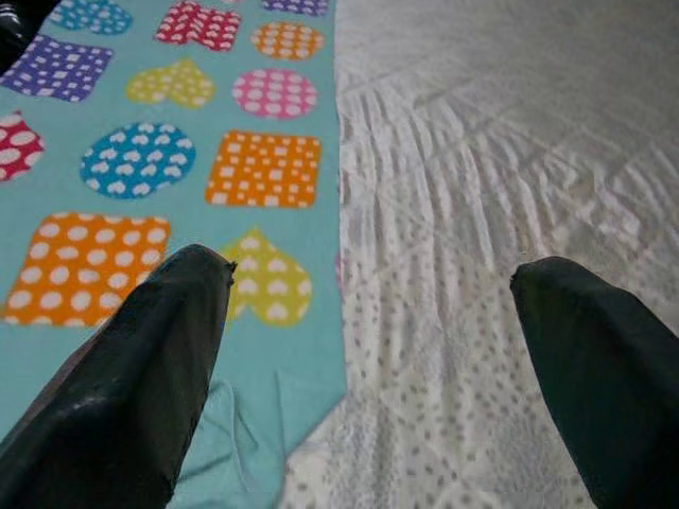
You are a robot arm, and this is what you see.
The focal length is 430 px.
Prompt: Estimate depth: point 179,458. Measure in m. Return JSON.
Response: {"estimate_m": 0.076}

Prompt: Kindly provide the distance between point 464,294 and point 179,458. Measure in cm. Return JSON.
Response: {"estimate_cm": 42.7}

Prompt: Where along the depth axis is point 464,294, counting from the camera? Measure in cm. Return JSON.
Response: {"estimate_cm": 47.1}

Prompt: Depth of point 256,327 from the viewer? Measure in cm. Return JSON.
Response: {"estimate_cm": 41.5}

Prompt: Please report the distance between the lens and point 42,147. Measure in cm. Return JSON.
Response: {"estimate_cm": 52.8}

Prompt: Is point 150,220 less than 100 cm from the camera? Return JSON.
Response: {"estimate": true}

